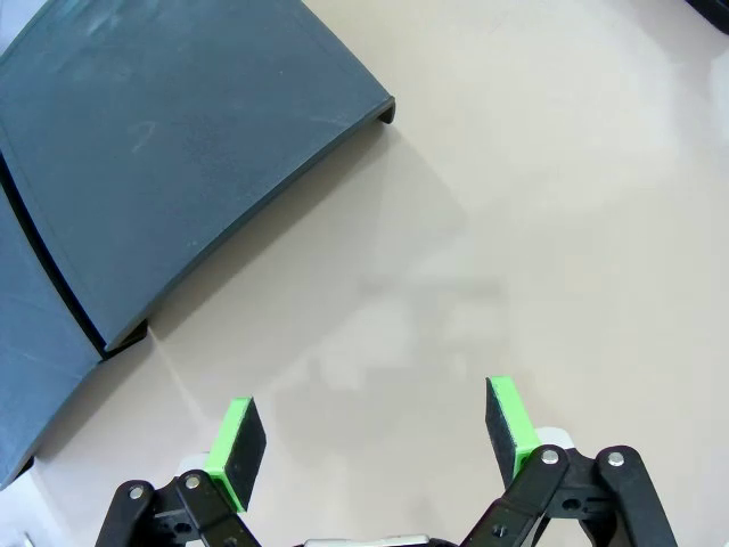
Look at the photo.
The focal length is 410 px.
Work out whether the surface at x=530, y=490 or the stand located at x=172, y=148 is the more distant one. The stand located at x=172, y=148
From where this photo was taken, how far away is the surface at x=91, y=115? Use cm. 19.5 cm
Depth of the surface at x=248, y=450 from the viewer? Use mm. 125 mm
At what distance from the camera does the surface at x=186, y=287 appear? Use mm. 269 mm
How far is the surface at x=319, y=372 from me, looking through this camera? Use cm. 24.8 cm
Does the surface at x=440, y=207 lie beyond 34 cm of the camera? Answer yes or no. No
